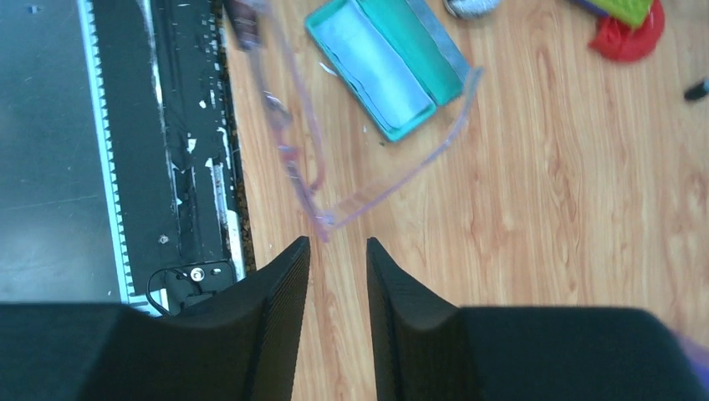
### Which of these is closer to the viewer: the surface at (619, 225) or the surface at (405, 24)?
the surface at (405, 24)

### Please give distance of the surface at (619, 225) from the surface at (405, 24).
14.0 inches

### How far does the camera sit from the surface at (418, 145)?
16.1 inches

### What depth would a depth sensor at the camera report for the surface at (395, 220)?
16.0 inches

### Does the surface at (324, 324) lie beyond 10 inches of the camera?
yes

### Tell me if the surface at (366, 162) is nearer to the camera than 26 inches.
yes

